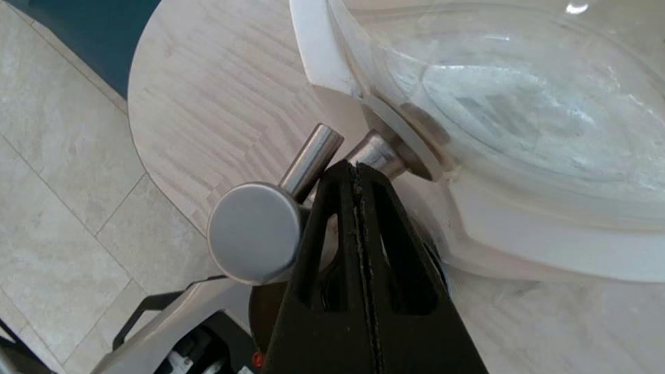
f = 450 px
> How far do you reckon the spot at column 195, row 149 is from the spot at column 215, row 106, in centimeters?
4.6 centimeters
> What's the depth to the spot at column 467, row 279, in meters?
0.352 meters
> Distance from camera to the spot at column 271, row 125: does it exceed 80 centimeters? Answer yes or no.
no
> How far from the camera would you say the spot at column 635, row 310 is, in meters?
0.322 meters
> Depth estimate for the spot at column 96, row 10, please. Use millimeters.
894 millimeters
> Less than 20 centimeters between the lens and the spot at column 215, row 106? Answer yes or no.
no
